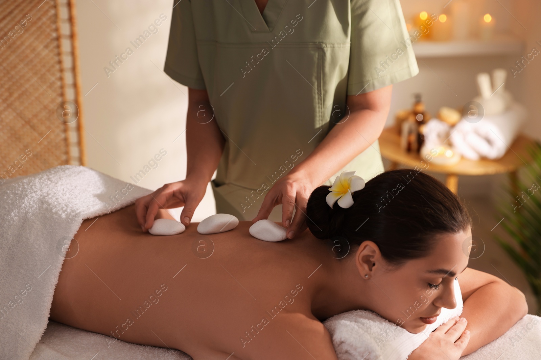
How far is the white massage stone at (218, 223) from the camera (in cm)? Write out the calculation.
Endpoints: (197, 226), (238, 220)
Real span ~ 9.6 cm
Apparent span = sqrt((238 - 197)**2 + (226 - 220)**2) = 41 px
Focal length ~ 460 px
Distance from the camera = focal length * real span / apparent span = 460 * 9.6 / 41 = 107.7 cm
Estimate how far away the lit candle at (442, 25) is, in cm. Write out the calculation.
Endpoints: (442, 13), (442, 41)
Real span ~ 16.5 cm
Apparent span = 41 - 13 = 28 px
Distance from the camera = focal length * real span / apparent span = 460 * 16.5 / 28 = 271.1 cm
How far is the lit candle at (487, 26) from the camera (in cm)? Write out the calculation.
Endpoints: (487, 13), (486, 39)
Real span ~ 15.6 cm
Apparent span = sqrt((487 - 486)**2 + (39 - 13)**2) = 26 px
Distance from the camera = focal length * real span / apparent span = 460 * 15.6 / 26 = 276.0 cm
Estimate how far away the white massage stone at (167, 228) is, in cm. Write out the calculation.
Endpoints: (149, 229), (185, 229)
Real span ~ 8.6 cm
Apparent span = 185 - 149 = 36 px
Distance from the camera = focal length * real span / apparent span = 460 * 8.6 / 36 = 109.9 cm
